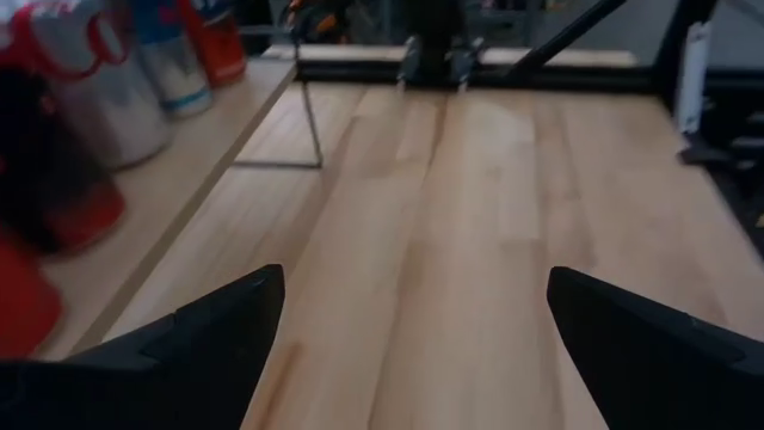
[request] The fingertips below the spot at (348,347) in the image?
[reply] no
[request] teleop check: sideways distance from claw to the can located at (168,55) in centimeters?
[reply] 18.4 centimetres left
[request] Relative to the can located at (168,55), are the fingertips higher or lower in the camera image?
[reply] lower
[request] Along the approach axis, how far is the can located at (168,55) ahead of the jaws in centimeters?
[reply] 23.7 centimetres
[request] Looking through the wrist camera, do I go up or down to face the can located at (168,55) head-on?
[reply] up
